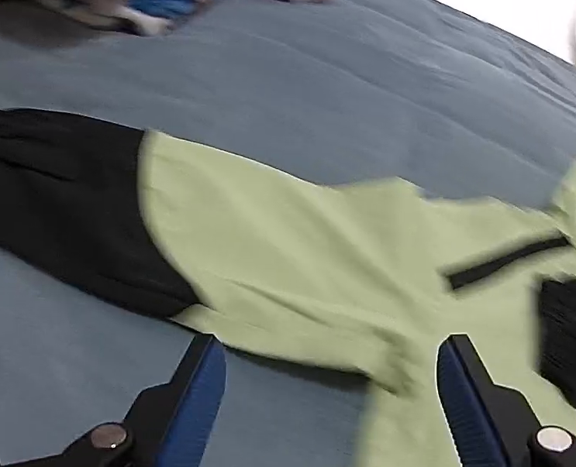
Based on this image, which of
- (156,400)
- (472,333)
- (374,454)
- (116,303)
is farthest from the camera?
(472,333)

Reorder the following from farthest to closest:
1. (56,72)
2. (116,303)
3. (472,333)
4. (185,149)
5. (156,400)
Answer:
(56,72) → (185,149) → (472,333) → (116,303) → (156,400)

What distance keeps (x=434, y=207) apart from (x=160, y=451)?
41.4cm

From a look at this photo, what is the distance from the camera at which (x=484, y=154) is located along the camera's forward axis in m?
0.57

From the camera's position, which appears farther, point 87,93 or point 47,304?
point 87,93

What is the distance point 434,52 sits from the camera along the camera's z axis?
786 mm

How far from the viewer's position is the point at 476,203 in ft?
1.54

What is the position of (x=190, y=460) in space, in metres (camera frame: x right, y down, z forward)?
(-0.021, 0.047, 0.089)

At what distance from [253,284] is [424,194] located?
0.24 m

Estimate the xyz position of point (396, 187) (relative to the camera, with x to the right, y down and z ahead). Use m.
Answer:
(0.099, -0.042, 0.425)

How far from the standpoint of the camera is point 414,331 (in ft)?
1.03

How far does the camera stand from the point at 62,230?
0.31 metres

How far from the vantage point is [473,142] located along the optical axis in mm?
587

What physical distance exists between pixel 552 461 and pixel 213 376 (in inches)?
3.10

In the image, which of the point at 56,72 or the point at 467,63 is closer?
the point at 56,72

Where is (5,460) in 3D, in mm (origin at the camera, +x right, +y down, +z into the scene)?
(-148, 116, 193)

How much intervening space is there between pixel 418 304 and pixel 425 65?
0.53 meters

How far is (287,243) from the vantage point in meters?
0.36

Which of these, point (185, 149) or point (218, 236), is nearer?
point (218, 236)

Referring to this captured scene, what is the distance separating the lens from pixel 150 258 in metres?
0.31

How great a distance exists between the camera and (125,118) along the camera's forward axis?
17.36 inches

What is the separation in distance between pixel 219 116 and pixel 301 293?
0.24 metres

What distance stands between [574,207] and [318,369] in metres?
0.39
